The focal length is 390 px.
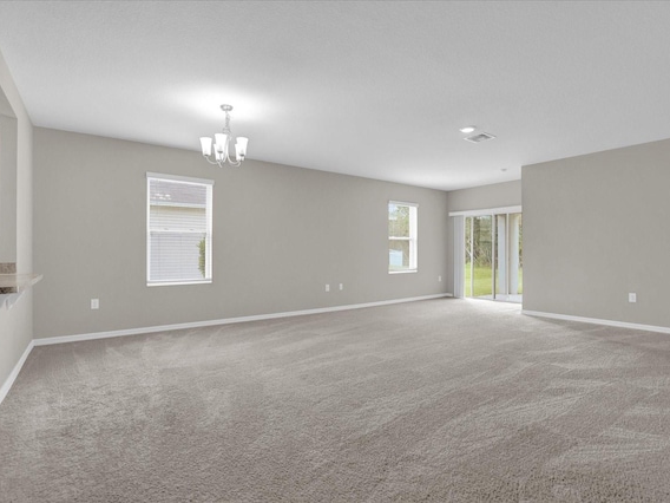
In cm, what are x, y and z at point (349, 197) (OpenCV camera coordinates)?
(28, -100, 723)

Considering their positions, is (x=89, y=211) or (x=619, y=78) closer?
(x=619, y=78)

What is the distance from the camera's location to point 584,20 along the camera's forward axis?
7.81 ft

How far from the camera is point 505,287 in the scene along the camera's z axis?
26.3 feet

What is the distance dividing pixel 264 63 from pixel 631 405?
3635 millimetres

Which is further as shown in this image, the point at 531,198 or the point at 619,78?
the point at 531,198

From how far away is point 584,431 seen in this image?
7.73 feet

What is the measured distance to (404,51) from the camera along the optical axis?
2754mm

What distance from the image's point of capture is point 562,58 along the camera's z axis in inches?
112

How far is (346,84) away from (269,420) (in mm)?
2686

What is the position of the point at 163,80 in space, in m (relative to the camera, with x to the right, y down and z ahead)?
(-1.42, -1.42, 3.25)

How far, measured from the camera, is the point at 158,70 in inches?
120

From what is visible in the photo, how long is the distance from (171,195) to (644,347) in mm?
6053

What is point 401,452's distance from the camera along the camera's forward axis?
2.11 meters

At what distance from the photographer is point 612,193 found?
5390mm

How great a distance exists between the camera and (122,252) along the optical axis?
4920 millimetres

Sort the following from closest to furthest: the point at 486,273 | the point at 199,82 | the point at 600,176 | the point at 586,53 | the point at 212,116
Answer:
the point at 586,53 → the point at 199,82 → the point at 212,116 → the point at 600,176 → the point at 486,273

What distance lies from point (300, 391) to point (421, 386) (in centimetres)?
97

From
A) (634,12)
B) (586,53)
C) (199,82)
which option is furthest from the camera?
(199,82)

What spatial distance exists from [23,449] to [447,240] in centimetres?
822

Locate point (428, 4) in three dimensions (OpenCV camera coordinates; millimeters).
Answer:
(540, -1420, 2234)

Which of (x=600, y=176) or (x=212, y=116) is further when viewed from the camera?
(x=600, y=176)

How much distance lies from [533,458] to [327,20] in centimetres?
277
